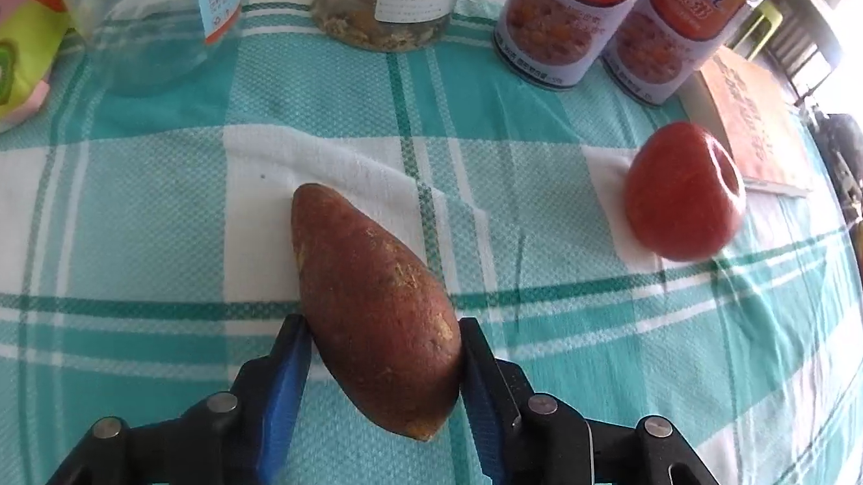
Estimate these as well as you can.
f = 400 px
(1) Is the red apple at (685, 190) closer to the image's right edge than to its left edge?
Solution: yes
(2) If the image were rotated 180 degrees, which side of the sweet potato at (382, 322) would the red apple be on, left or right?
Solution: left
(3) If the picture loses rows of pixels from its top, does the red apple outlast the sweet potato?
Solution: no
